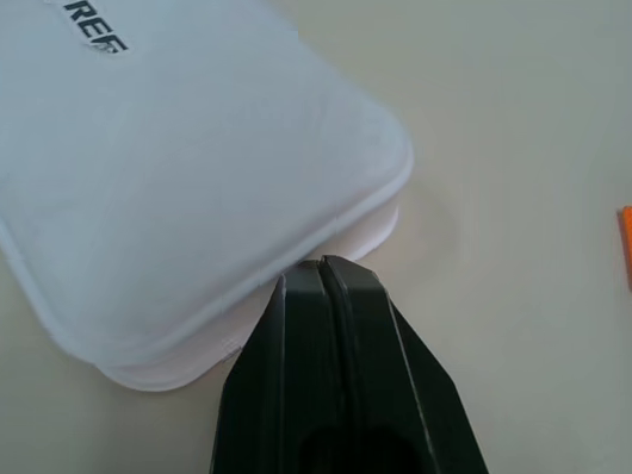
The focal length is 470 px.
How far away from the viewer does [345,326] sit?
0.065m

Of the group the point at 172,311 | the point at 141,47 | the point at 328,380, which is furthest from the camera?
the point at 141,47

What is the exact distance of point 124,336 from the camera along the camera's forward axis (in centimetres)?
8.2

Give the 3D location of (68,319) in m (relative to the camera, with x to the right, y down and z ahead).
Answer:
(-0.046, 0.016, 0.085)

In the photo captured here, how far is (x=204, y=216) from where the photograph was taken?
9.3 centimetres

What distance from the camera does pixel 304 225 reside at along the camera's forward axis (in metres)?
0.094

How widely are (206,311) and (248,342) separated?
0.84 inches

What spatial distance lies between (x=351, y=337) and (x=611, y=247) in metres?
0.101

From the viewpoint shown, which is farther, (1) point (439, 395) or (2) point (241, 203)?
(2) point (241, 203)

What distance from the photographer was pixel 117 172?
99 millimetres

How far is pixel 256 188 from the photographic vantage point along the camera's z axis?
0.097 meters

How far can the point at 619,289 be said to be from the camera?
0.405ft

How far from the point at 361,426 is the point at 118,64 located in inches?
4.19

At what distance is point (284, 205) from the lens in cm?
9.5

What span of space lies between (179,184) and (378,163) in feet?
0.141

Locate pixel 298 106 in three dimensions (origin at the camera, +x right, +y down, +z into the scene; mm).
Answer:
(-4, -31, 110)

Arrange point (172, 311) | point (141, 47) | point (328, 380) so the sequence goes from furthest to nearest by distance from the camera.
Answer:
point (141, 47) → point (172, 311) → point (328, 380)

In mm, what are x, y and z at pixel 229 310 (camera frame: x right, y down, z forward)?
(-17, 14, 90)

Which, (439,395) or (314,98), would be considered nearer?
(439,395)

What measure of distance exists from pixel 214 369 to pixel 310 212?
0.041 m

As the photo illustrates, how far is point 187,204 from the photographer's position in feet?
0.309

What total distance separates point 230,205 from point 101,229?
0.087 ft

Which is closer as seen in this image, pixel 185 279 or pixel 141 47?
pixel 185 279
